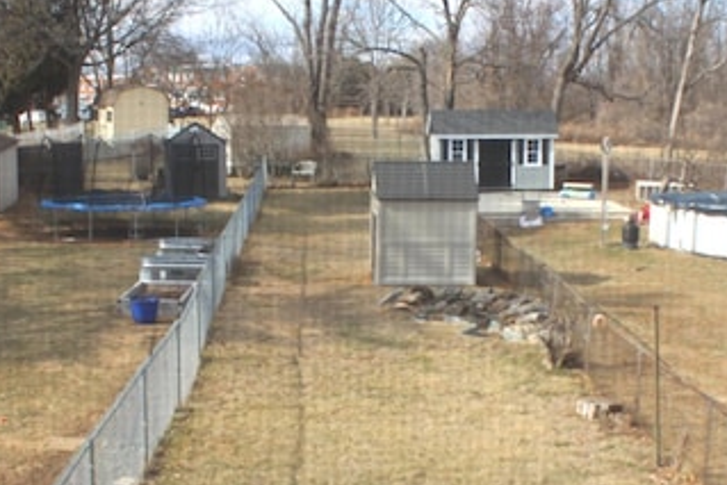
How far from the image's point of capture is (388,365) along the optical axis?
59.7 feet

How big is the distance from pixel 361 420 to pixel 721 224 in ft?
63.0

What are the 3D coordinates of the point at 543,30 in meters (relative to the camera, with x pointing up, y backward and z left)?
(13.28, -74.45, -11.35)

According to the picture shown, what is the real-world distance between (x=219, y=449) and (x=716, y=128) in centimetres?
5560

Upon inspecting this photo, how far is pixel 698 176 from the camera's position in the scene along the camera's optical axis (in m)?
45.8

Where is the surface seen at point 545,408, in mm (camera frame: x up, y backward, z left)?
(-2234, -15541, -2453)

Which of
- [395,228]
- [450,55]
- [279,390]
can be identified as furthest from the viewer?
[450,55]

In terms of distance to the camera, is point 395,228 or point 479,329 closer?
point 479,329

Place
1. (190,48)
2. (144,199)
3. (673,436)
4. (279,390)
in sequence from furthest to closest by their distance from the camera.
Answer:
(190,48) → (144,199) → (279,390) → (673,436)

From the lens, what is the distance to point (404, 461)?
13120 mm

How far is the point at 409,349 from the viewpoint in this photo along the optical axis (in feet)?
63.8

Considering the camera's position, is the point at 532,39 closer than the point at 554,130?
No

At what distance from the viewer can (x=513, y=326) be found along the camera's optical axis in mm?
20920

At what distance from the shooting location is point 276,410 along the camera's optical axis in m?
15.2

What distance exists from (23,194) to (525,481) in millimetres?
29192

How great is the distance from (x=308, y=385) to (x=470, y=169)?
35.3 ft

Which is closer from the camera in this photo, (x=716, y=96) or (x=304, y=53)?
(x=304, y=53)

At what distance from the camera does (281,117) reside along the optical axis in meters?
56.4

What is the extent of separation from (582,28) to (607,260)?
2623 cm

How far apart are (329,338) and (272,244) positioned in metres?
12.8

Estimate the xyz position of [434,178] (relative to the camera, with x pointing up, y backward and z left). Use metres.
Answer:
(1.40, -25.99, -1.57)

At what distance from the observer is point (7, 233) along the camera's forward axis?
108 feet

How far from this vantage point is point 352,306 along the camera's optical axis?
77.0ft
